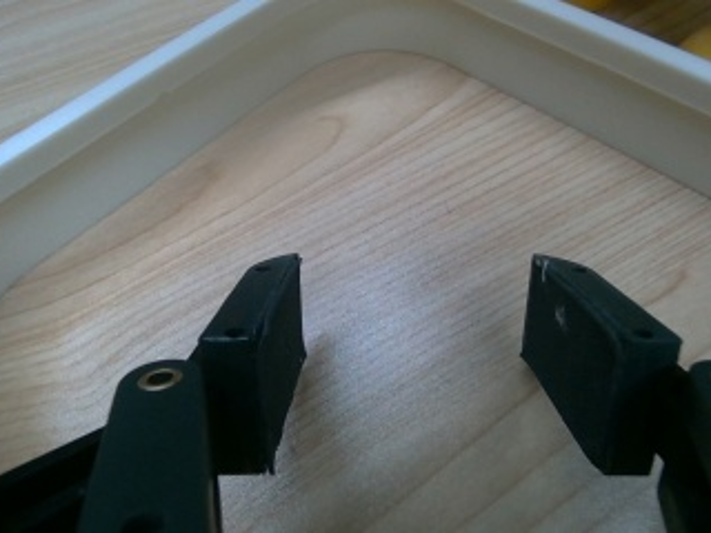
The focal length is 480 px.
Is it more than 6 cm from the camera to pixel (405, 209)? Answer yes or no.
yes
Depth estimate for pixel (267, 383), please. (in cm)
approximately 7.3 cm
Along the viewing direction, how far away is pixel (589, 81), in cm?
approximately 13.4 cm
So which is further, pixel (298, 21) or pixel (603, 323)?
pixel (298, 21)
Distance, pixel (589, 81) to pixel (676, 149), in cm?
approximately 3.0 cm
